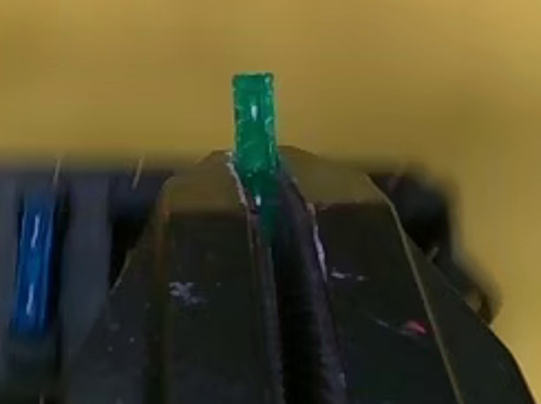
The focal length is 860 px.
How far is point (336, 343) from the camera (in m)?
0.064
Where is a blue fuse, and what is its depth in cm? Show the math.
Pixel: (40, 206)
Opposite edges: (29, 338), (42, 193)
Apparent size = √((42 - 29)² + (338 - 193)²) = 146 px
True size ≈ 2.4 cm
Distance from the camera = focal length · true size / apparent size = 860 · 2.4 / 146 = 14.1 cm
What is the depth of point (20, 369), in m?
0.137
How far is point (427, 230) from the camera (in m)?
0.148
